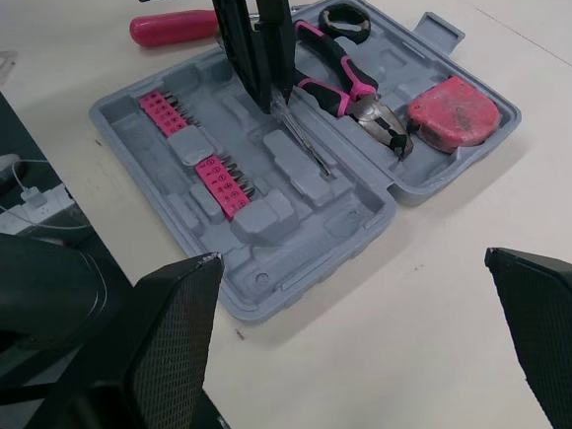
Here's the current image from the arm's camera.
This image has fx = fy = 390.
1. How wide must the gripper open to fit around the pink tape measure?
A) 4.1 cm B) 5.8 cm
B
